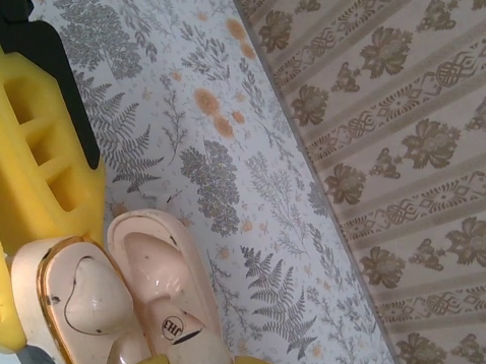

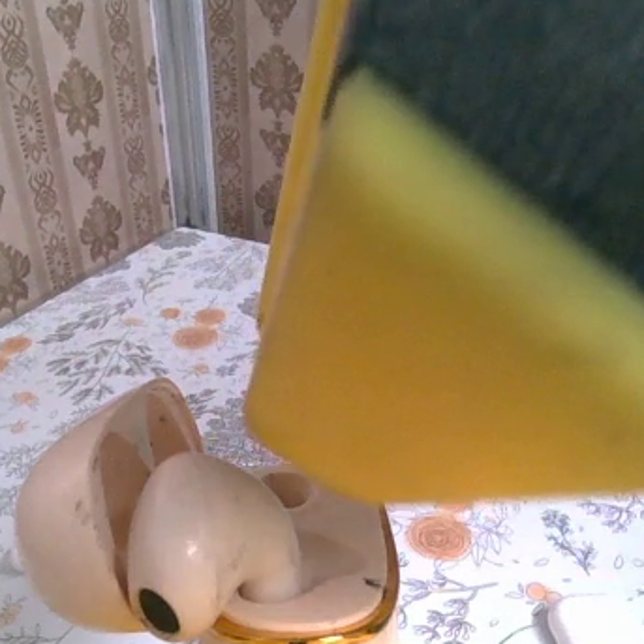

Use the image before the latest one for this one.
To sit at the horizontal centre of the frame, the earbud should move right.
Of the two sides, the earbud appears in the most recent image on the left.
